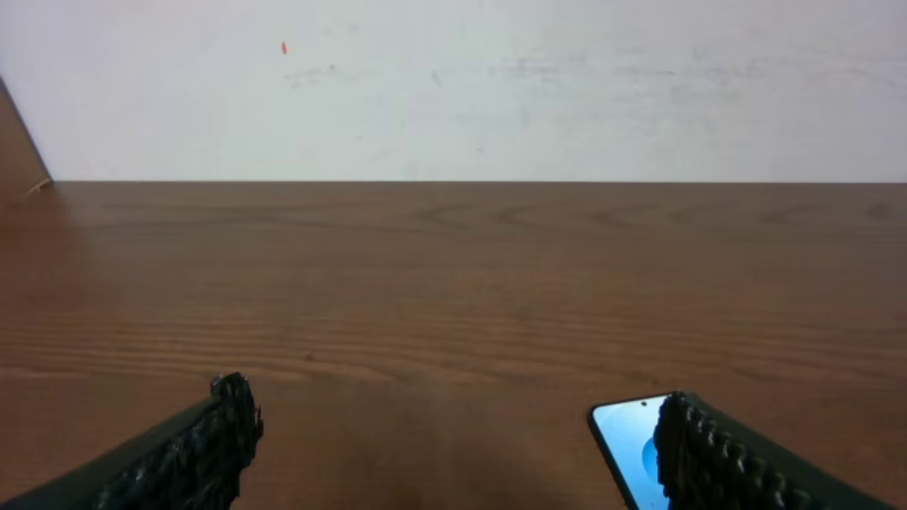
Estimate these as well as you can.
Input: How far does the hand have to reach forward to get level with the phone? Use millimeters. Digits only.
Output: 139
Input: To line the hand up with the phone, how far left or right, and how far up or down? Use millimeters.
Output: right: 102, then down: 144
